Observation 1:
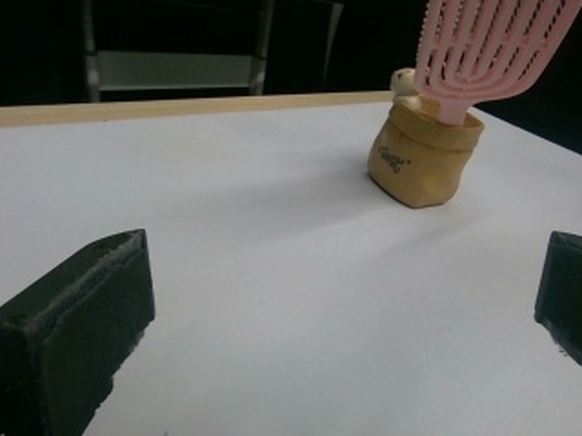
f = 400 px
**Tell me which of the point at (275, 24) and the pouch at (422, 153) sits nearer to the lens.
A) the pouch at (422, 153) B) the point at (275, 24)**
A

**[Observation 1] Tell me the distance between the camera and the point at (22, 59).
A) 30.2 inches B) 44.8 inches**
B

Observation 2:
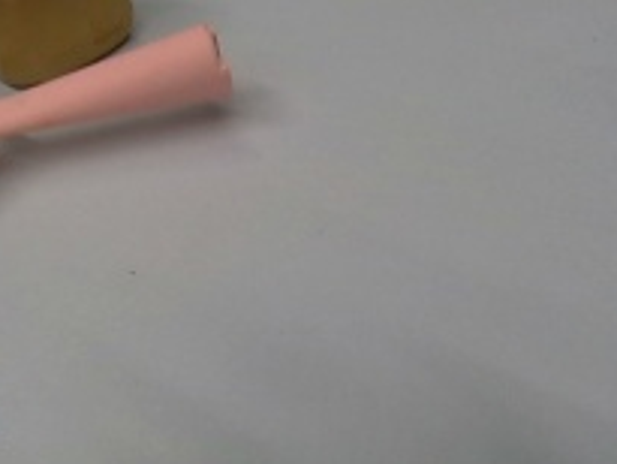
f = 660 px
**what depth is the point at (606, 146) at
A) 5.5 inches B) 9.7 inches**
B

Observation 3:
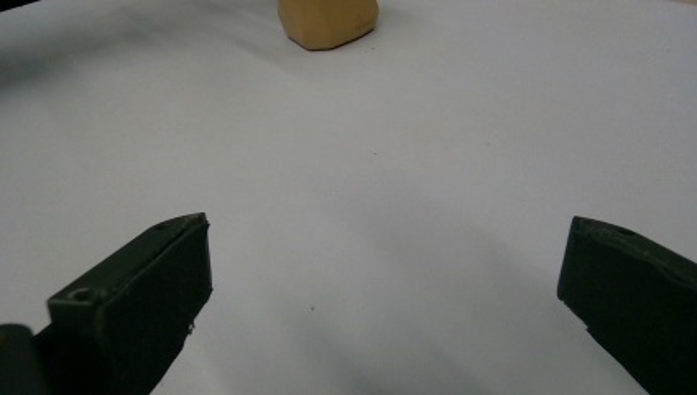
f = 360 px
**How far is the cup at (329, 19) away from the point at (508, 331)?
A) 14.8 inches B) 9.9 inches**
B

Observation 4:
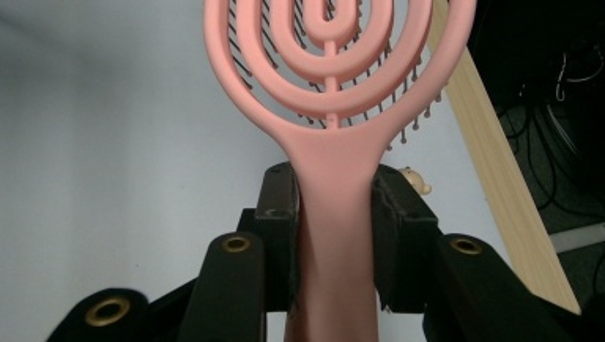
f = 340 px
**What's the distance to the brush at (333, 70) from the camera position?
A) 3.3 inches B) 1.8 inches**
A

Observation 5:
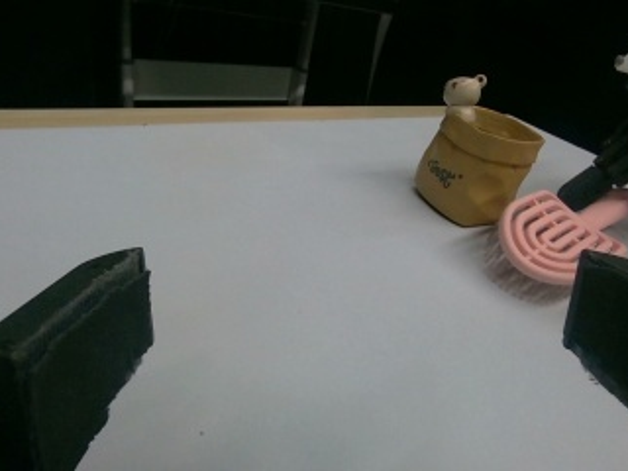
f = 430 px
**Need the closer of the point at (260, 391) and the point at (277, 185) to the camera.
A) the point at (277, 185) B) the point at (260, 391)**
B

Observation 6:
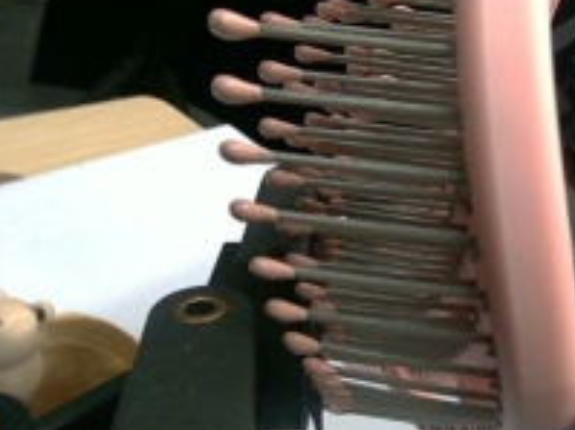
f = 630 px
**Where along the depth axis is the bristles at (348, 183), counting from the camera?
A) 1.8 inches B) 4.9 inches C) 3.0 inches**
C

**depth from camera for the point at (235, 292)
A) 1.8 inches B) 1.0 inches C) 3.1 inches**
C

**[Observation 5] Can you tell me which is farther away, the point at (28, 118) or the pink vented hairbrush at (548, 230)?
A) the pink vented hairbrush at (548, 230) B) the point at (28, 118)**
B

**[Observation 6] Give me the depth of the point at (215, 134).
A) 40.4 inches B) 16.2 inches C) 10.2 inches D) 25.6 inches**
D

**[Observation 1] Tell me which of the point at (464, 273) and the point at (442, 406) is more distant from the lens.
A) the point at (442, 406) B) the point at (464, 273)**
B

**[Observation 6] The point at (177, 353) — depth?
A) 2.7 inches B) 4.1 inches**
A

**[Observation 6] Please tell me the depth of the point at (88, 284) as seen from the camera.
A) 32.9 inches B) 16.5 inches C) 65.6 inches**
B

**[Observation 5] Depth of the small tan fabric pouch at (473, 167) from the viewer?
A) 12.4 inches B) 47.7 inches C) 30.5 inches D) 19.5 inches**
A

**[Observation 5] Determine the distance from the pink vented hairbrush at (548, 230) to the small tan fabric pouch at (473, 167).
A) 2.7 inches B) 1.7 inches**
A

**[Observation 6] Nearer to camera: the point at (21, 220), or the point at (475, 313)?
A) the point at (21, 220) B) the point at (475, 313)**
B

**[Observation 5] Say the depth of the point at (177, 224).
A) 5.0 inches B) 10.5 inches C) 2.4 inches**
B

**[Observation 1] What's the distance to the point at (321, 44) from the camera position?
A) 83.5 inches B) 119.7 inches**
A

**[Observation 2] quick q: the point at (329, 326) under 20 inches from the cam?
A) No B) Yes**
B

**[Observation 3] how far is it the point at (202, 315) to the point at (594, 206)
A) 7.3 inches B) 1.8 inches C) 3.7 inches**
A

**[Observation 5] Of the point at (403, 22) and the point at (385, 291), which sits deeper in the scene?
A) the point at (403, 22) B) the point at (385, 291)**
A

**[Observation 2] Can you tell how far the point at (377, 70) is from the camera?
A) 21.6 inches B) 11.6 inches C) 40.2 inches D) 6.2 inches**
B

